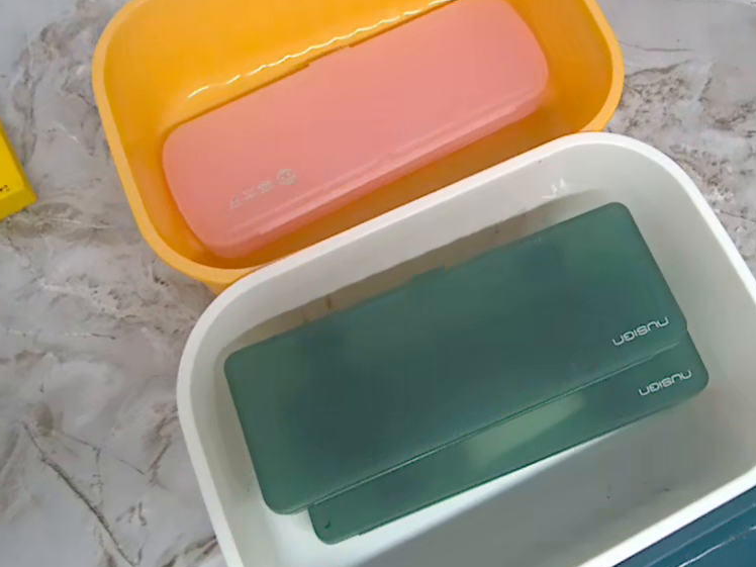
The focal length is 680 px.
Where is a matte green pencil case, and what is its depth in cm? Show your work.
Position in the image: (433, 388)
Endpoints: (251, 460), (669, 290)
Apparent size = sqrt((669 - 251)^2 + (460 - 290)^2) = 451 px
Actual size: about 19.3 cm
Distance from the camera = focal length * actual size / apparent size = 680 * 19.3 / 451 = 29.1 cm
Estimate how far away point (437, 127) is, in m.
0.37
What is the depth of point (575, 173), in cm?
32.5
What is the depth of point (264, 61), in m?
0.40
